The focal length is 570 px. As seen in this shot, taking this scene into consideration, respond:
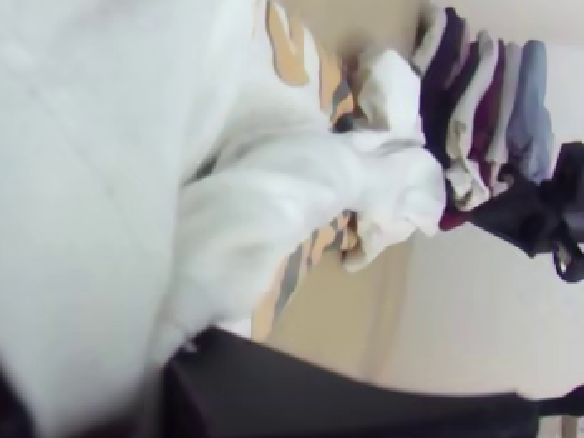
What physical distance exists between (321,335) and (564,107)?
1.439 m

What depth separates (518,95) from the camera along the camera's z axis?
779mm

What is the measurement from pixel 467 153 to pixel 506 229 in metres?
0.289

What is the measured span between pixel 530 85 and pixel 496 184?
156mm

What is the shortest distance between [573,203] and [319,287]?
27.4 cm

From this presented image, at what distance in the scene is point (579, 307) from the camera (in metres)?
1.425

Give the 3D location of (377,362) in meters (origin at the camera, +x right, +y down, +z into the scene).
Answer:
(0.144, 0.223, 0.885)

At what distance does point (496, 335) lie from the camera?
1.500 meters

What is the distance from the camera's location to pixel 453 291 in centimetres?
154.2

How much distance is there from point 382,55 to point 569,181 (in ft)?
0.761

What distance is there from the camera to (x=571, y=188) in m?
0.525

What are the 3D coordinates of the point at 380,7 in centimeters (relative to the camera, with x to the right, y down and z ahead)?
(10.5, -21.7, 58.0)

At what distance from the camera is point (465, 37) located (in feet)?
2.727

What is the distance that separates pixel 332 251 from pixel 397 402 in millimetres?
430

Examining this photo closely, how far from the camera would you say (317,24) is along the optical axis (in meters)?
0.392

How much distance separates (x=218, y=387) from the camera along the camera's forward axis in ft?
0.211

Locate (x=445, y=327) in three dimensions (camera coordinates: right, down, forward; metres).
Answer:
(0.440, 0.298, 1.547)

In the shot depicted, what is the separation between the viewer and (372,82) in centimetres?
46.8
